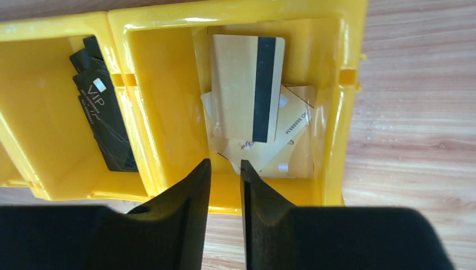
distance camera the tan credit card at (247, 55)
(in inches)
roughly 6.9 inches
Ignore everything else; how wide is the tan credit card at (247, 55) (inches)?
roughly 2.1 inches
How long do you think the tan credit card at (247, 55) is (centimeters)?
roughly 8.4 centimeters
